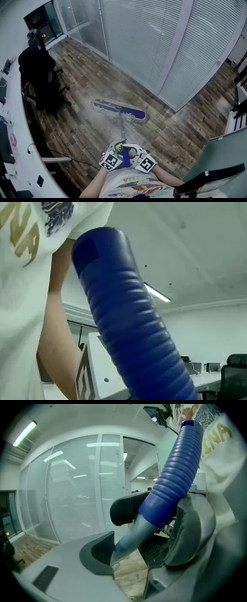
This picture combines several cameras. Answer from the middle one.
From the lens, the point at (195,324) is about 431 cm away.
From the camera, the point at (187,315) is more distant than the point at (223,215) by 257 cm.
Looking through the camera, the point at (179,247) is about 335 cm away.
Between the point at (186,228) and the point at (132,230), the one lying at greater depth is the point at (132,230).
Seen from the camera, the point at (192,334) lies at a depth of 427 cm.
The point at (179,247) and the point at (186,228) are 61 cm apart.
